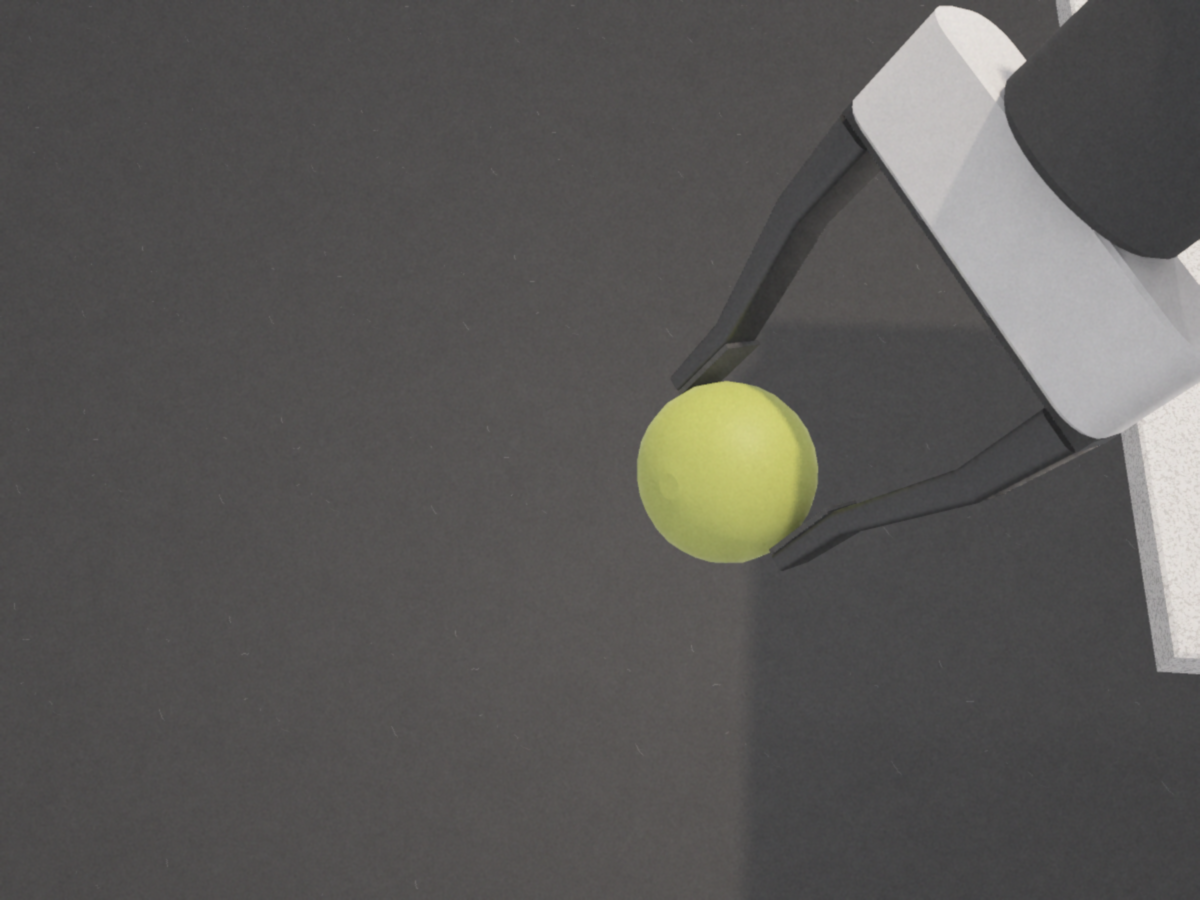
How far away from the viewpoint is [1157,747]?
1.333 meters

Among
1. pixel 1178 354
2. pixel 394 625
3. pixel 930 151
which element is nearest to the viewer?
pixel 1178 354

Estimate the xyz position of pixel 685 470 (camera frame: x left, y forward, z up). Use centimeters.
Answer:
(-2.8, 36.6, -0.7)

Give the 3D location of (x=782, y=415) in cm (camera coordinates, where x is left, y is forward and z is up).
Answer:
(-6.2, 37.3, 1.2)

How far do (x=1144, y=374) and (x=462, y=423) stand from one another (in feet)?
4.583

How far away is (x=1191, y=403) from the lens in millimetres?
608

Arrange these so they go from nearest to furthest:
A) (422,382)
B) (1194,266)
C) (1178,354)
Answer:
1. (1178,354)
2. (1194,266)
3. (422,382)

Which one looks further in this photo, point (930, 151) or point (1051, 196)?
point (930, 151)

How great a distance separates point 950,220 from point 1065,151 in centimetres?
4.2

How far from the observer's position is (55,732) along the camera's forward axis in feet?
4.754

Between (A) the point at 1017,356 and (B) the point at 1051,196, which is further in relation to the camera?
(A) the point at 1017,356

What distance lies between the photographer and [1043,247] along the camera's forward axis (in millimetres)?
283

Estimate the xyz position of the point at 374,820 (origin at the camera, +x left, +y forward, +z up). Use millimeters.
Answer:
(279, 1364, -458)

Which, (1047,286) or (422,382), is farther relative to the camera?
(422,382)

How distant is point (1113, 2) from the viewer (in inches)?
10.02

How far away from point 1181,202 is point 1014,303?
0.046 m

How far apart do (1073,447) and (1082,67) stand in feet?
0.318

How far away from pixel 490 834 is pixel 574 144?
1123 mm

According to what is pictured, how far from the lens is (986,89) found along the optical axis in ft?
0.943

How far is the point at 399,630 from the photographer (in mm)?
1480

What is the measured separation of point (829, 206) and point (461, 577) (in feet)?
3.990

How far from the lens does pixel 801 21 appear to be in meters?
1.970

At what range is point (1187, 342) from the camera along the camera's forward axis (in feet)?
0.864
